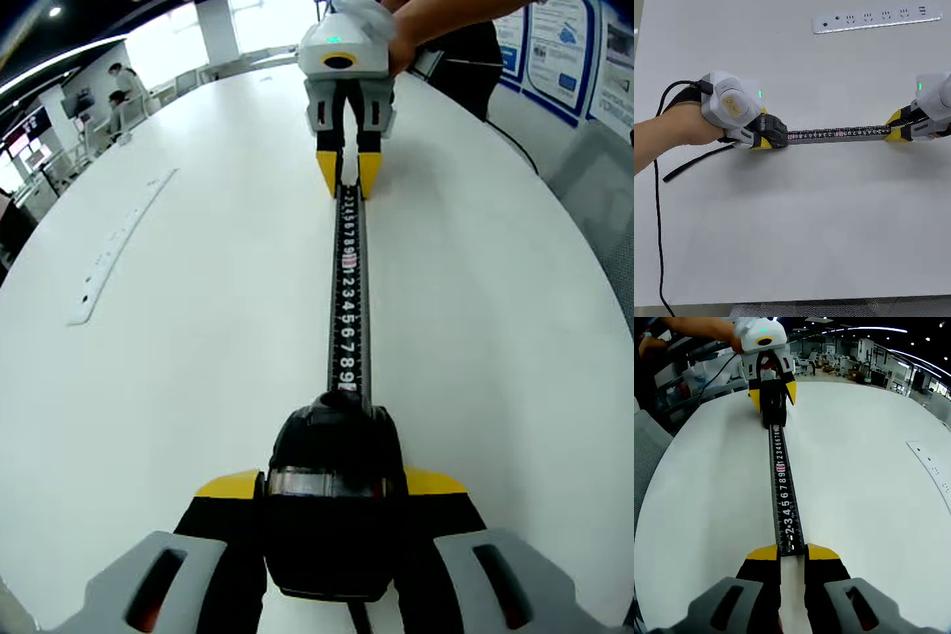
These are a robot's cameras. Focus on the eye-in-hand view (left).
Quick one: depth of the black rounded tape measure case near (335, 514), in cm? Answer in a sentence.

The distance from the camera to the black rounded tape measure case near (335, 514) is 6.9 cm.

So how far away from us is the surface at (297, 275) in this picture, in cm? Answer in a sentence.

The surface at (297, 275) has a depth from the camera of 21.6 cm.

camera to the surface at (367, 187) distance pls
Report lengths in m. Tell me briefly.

The depth of the surface at (367, 187) is 0.245 m.

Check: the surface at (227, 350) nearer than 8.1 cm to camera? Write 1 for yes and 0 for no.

0

